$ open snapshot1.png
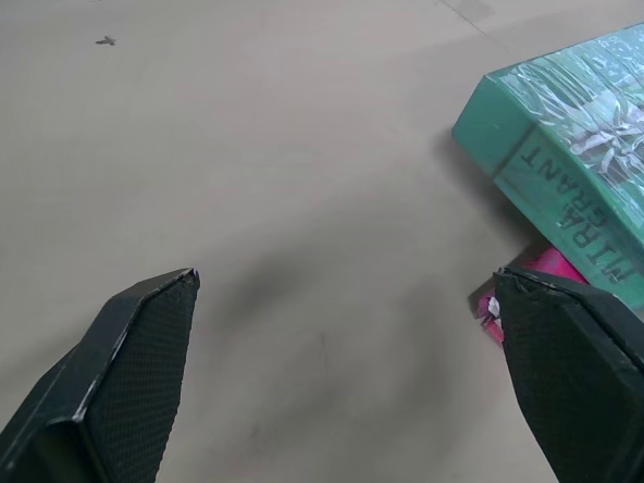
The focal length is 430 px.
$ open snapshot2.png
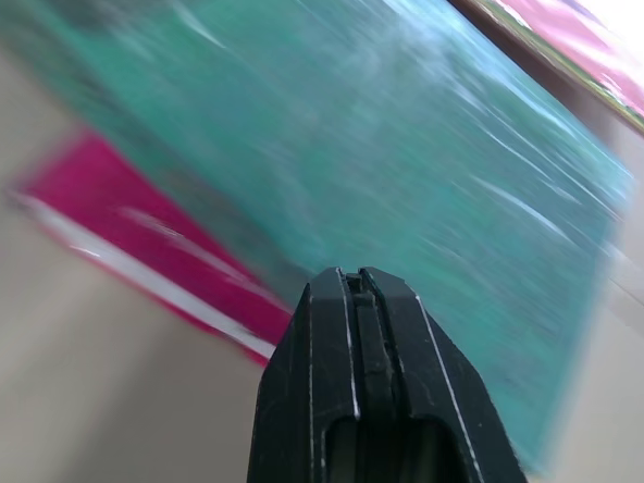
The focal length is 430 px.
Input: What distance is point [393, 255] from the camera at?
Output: 124 millimeters
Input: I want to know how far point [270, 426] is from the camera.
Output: 58 millimeters
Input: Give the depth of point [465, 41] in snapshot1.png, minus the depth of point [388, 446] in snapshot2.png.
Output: 184 millimeters
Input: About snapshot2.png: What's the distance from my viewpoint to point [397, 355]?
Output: 65 millimeters
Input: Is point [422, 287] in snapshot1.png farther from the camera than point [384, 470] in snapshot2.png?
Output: yes
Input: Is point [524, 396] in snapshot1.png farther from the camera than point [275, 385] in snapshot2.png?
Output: yes
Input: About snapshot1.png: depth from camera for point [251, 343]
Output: 121 millimeters
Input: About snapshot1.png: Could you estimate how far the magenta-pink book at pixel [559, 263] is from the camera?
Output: 146 millimeters
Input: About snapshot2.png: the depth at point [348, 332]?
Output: 69 millimeters
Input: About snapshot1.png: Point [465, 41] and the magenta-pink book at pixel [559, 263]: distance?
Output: 156 millimeters
